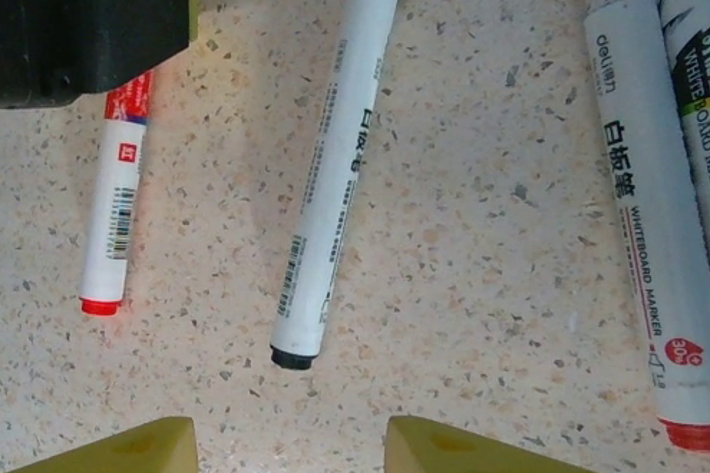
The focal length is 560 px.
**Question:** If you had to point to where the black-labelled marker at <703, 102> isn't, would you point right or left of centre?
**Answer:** left

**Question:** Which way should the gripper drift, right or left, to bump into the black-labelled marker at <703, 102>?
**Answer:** right

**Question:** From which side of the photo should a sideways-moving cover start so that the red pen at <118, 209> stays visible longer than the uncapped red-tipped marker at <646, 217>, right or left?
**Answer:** right

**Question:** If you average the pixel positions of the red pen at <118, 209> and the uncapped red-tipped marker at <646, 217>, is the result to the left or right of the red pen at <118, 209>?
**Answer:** right

